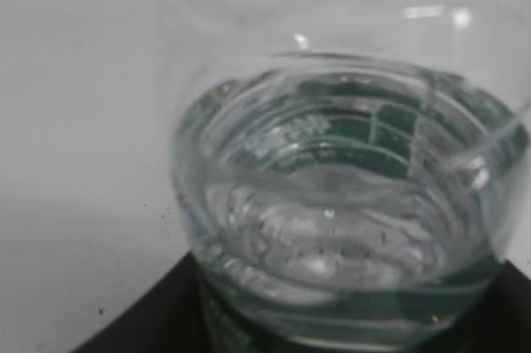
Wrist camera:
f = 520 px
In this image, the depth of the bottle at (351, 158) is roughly 207 mm.
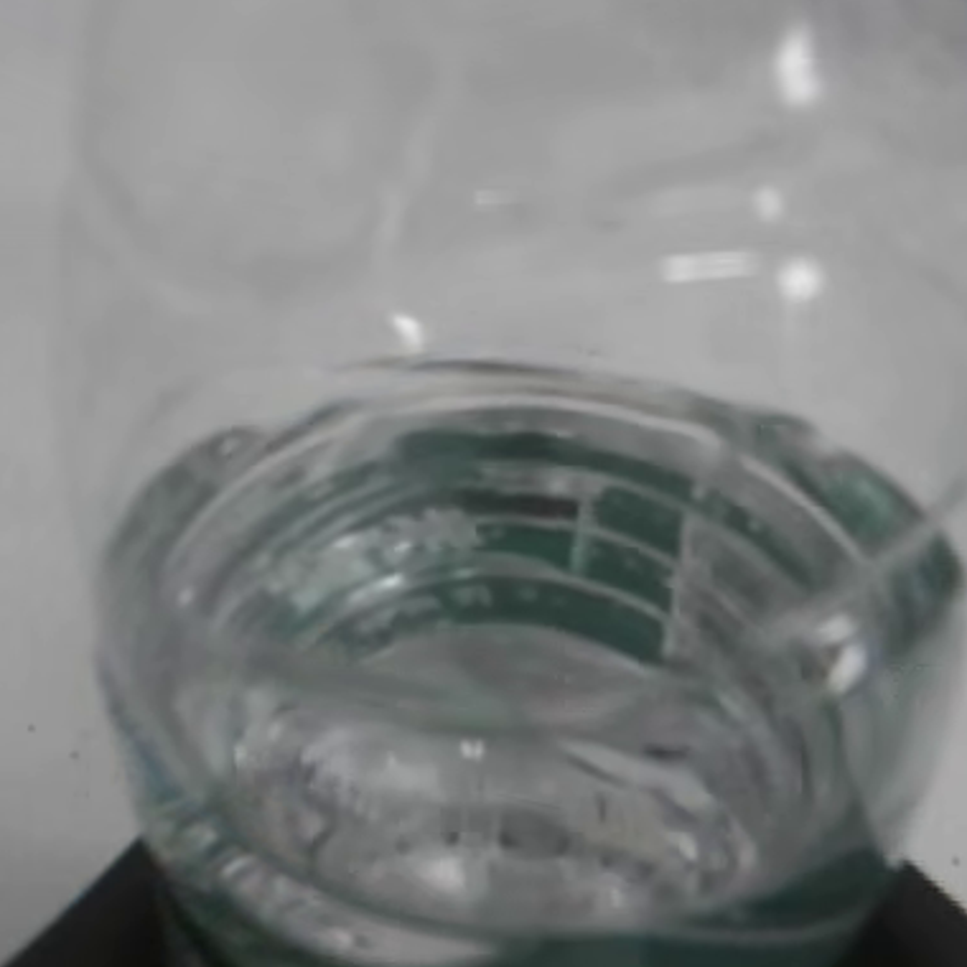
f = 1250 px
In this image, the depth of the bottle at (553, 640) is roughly 198 mm.
